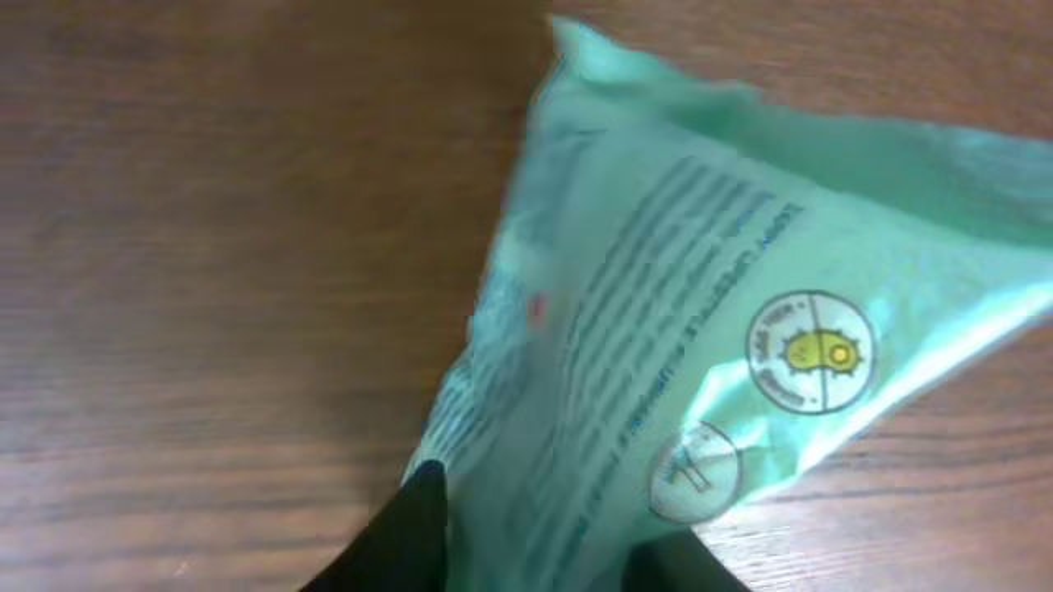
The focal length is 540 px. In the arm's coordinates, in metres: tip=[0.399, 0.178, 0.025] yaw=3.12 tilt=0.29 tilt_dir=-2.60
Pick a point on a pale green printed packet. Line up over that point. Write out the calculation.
Pale green printed packet: at (691, 313)
Going straight down, the gripper lands at: (520, 490)
Error right in the picture ≈ 0.018 m
Error up in the picture ≈ 0.037 m
Picture right, in the arm's axes = (cos(yaw), sin(yaw)) = (cos(3.12), sin(3.12)) = (-1.000, 0.022)
Picture up, in the arm's axes = (-sin(yaw), cos(yaw)) = (-0.022, -1.000)
Move = error right × picture right + error up × picture up = 0.018 × (-1.000, 0.022) + 0.037 × (-0.022, -1.000) = (-0.019, -0.037) m
New position = tip + move = (0.399, 0.178) + (-0.019, -0.037) = (0.380, 0.141) m
Length of the move = √((-0.019)² + (-0.037)²) = 0.042 m
Lined up before moving (within 0.02 m)? 0.042 ≥ 0.02, so no
